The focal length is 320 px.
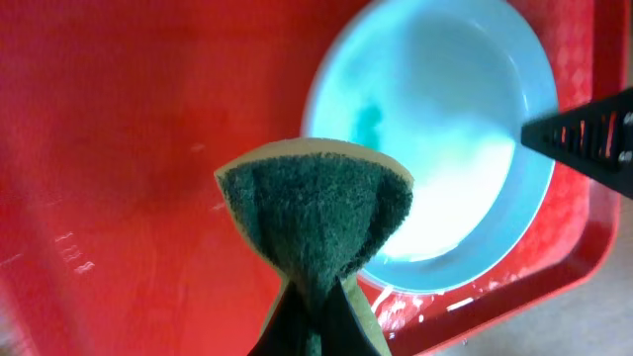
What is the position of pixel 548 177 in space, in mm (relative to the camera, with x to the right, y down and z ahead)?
(175, -1, 242)

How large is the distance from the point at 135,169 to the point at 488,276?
26.1 cm

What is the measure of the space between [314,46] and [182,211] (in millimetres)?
117

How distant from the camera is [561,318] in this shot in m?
0.296

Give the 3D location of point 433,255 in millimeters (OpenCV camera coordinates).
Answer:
(83, 55, 229)

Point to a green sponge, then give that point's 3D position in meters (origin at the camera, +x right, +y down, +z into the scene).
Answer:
(316,214), at (0.000, 0.009, 0.085)

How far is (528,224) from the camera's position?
0.798 ft

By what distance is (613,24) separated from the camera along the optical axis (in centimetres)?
24.9

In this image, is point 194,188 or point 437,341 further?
point 437,341

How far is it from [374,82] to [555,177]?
0.185 metres

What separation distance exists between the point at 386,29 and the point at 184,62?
113mm

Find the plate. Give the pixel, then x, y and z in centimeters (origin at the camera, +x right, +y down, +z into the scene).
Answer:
(446,148), at (8.7, -2.0, 21.7)

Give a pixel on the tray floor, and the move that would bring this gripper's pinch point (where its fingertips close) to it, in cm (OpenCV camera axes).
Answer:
(118, 148), offset (-9.9, -4.9, 6.4)

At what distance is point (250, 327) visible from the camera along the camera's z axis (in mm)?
196

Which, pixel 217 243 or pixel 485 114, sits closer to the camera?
pixel 217 243

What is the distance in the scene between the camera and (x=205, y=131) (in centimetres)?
17.1

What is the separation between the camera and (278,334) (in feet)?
0.202

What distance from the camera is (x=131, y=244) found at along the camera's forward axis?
0.548 feet

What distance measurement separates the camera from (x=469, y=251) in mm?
237

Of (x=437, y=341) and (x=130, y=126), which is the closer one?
(x=130, y=126)
